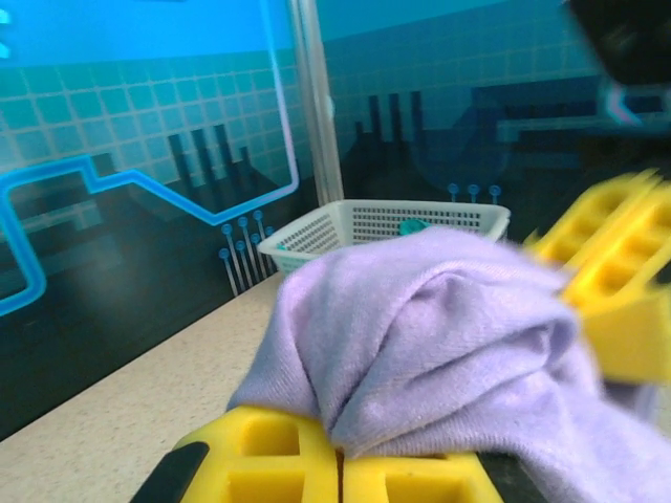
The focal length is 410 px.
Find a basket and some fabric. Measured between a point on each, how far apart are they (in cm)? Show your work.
Basket: at (339, 224), depth ≈ 82.1 cm
Fabric: at (430, 341), depth ≈ 6.5 cm
Gap across the image ≈ 6.7 cm
Depth gap = 82.1 − 6.5 = 75.6 cm
Straight-line distance = √(gap across the image² + depth gap²) = √(6.7² + 75.6²) = 75.9 cm
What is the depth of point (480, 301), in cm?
6.8
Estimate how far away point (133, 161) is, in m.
0.569
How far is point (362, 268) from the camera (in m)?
0.082
